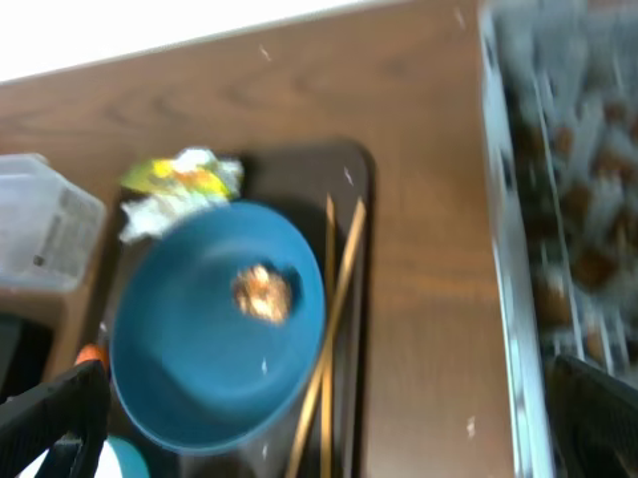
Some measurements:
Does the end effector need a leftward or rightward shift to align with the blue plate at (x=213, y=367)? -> left
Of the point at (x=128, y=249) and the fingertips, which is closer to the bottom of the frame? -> the fingertips
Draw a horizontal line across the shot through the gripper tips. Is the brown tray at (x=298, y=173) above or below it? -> above
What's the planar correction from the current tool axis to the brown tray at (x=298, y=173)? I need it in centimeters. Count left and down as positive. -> (3.3, 5.1)
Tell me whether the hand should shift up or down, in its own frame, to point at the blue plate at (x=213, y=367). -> down
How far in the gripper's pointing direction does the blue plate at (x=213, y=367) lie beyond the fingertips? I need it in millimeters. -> 230
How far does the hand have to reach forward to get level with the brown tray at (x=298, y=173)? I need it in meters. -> 0.350
